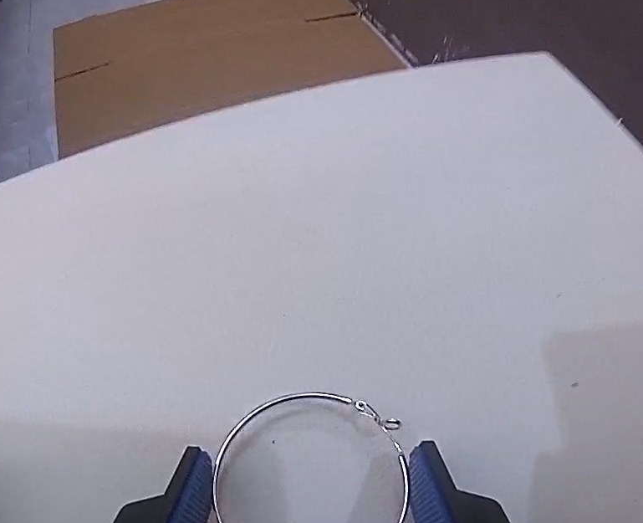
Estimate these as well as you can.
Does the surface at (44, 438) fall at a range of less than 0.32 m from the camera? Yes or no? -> Yes.
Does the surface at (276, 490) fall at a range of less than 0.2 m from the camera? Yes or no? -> Yes.
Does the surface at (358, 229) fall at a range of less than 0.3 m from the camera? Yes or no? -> Yes.
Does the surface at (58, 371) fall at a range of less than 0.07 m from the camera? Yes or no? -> No.
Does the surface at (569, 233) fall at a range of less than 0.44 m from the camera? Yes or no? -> Yes.
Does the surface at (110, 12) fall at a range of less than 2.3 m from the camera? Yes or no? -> Yes.
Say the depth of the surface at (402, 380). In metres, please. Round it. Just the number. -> 0.15
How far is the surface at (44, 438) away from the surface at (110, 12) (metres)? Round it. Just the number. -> 1.25
